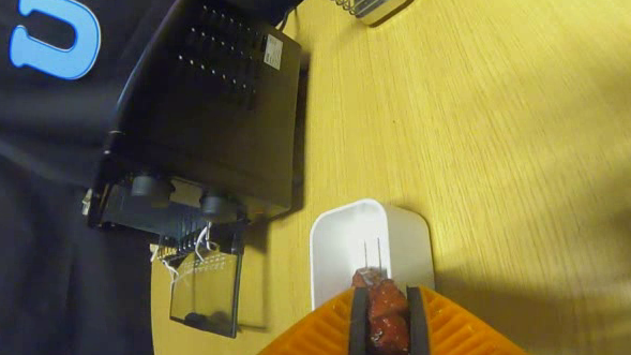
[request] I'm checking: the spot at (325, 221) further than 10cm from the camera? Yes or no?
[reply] yes
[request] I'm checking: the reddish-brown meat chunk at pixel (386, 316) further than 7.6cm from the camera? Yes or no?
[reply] yes
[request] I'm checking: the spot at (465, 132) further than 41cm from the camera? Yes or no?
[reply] no
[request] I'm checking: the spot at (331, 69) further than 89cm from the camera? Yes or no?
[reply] no
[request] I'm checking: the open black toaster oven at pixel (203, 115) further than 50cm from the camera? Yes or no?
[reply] no
